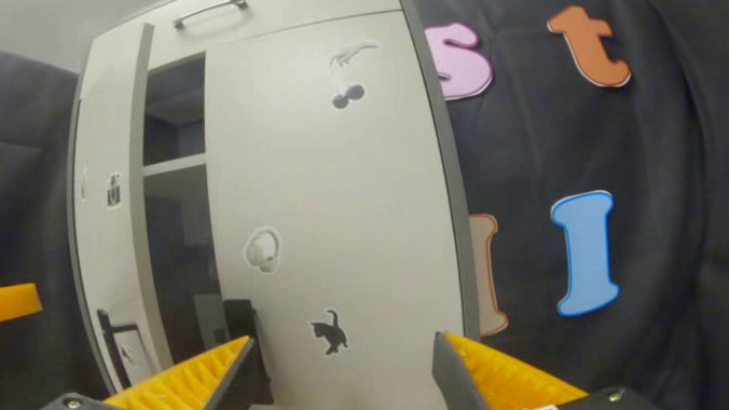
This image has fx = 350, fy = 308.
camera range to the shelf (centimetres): 41.4
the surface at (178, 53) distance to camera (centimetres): 39.5
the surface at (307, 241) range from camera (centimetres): 34.9
